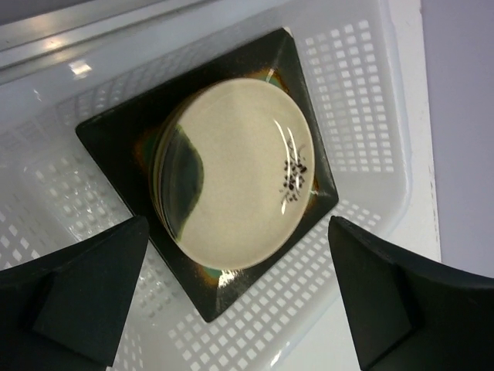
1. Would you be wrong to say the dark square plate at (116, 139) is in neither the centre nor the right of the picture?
No
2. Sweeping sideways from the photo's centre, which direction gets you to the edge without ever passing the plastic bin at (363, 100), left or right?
Left
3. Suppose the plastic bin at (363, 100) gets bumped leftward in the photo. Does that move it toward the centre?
Yes
